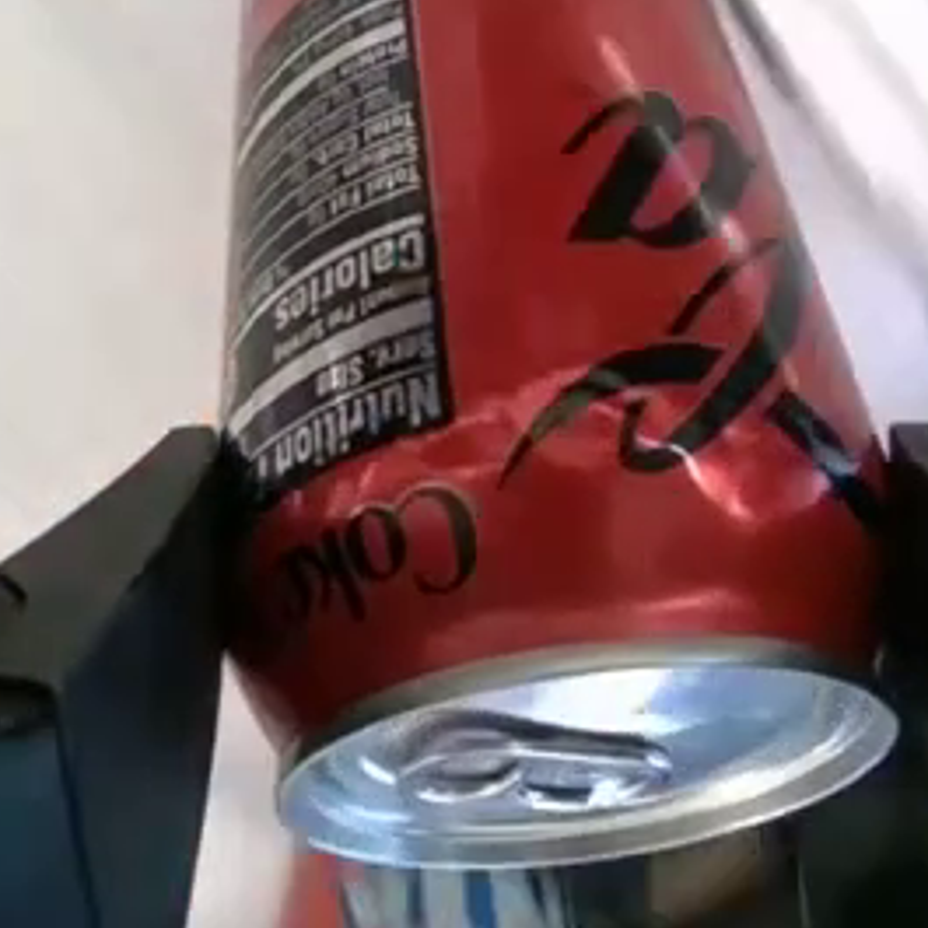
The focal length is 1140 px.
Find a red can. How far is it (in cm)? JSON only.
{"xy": [530, 379], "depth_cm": 9.1}
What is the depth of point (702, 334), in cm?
9.5
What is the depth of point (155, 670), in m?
0.076
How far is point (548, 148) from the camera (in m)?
0.105
